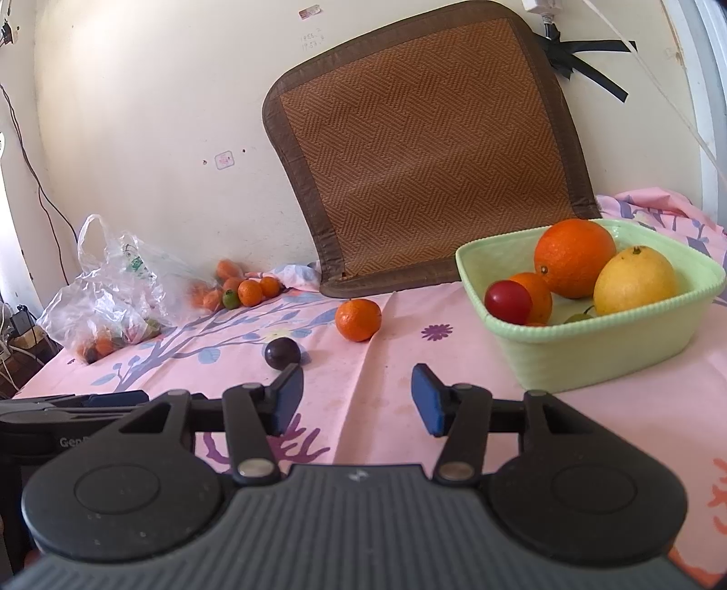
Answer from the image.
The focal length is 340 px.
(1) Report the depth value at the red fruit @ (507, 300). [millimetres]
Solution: 181 mm
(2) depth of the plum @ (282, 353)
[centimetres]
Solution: 26.2 cm
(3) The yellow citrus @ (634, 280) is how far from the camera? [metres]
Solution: 0.146 m
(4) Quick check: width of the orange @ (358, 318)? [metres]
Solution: 0.039 m
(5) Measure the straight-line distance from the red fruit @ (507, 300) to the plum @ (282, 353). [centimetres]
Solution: 17.2 cm
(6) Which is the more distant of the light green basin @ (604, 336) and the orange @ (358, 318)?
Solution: the orange
